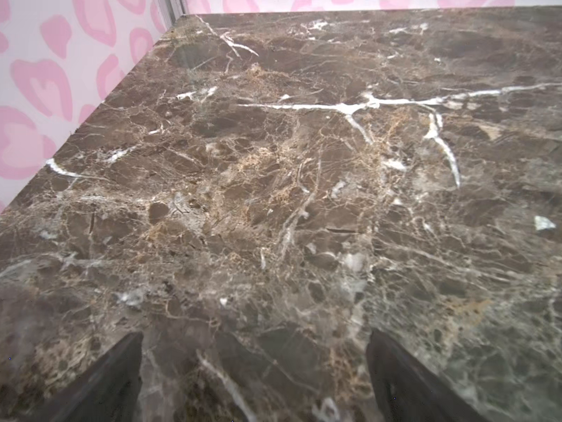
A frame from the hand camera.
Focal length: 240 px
Input: How far is the spot at pixel <199, 72> from where the picture was taken? No need to be exact.
Output: 25 centimeters.
Input: The spot at pixel <243, 164> closer than 30 centimeters to the lens?
Output: Yes.
Input: What's the depth of the spot at pixel <493, 131> in this frame? No need to be exact.
Output: 19 centimeters.
Input: I need to know which of the spot at pixel <515, 19> and the spot at pixel <407, 318> is farther from the camera.
Output: The spot at pixel <515, 19>.
Input: Which one is deeper in the image, the spot at pixel <138, 243> or the spot at pixel <6, 18>?
Output: The spot at pixel <6, 18>.
Input: Measure the straight-line distance from the spot at pixel <243, 164> to the spot at pixel <6, 18>. No need to be exact.
Output: 24 centimeters.
